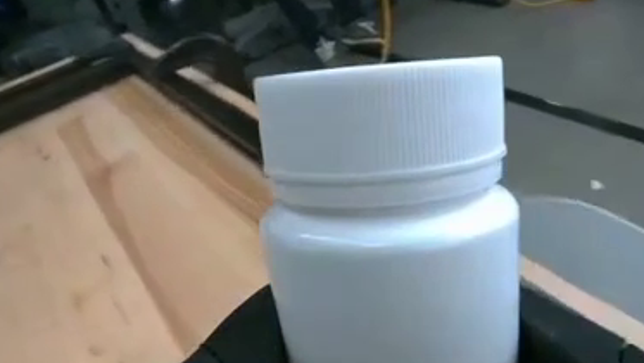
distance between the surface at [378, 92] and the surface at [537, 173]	166 centimetres
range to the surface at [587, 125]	175 centimetres
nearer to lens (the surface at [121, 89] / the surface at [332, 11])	the surface at [121, 89]
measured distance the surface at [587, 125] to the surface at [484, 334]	187 centimetres
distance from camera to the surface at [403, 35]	278 centimetres
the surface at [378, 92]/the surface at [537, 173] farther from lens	the surface at [537, 173]
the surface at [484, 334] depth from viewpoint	8 centimetres
